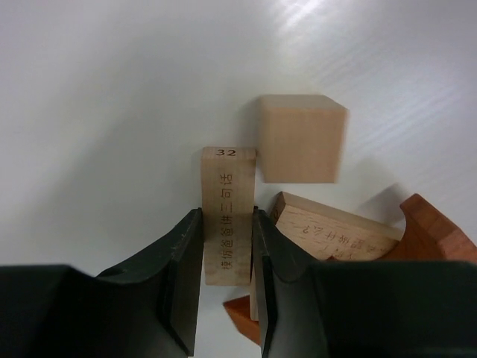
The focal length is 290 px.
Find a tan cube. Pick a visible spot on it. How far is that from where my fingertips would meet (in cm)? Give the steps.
Where the fingertips would meet: pixel (228, 215), depth ≈ 14.9 cm
Tan cube: pixel (302, 127), depth ≈ 10.5 cm
Ahead = object depth - fingertip depth = 10.5 - 14.9 = -4.4 cm
Right of the fingertips ≈ 2.9 cm
Down from the fingertips ≈ -3.7 cm
Distance = √(ahead² + right² + down²) = √((-4.4)² + 2.9² + (-3.7)²) = 6.4 cm
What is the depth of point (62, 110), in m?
0.13
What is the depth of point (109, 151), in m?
0.14
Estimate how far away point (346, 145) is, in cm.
13.7
